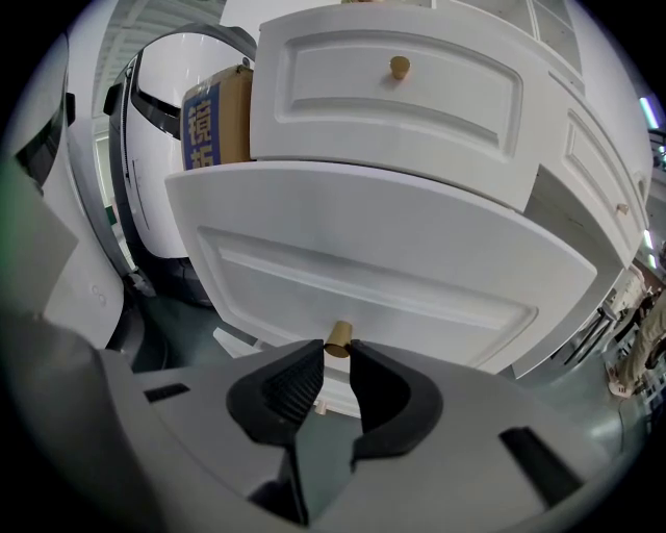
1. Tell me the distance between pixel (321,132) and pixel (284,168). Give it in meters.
0.111
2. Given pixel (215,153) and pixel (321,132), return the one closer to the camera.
pixel (321,132)
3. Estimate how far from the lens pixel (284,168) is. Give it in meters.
0.087
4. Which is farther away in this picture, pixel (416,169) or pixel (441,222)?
pixel (416,169)
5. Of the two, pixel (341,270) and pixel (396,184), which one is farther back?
pixel (341,270)
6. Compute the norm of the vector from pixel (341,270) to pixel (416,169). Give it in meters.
0.141
